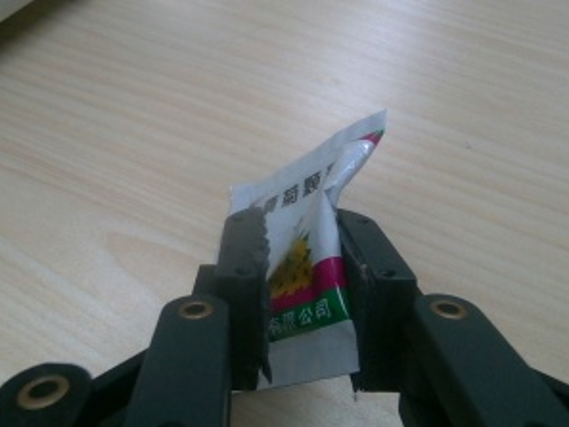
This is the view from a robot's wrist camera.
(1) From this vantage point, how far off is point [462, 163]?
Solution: 196 millimetres
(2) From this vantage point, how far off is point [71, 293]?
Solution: 134 millimetres
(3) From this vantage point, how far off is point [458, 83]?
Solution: 233 millimetres
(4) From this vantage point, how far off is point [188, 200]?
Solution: 163 millimetres
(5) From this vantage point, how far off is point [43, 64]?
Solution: 199 millimetres
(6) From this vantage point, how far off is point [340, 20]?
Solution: 256 millimetres
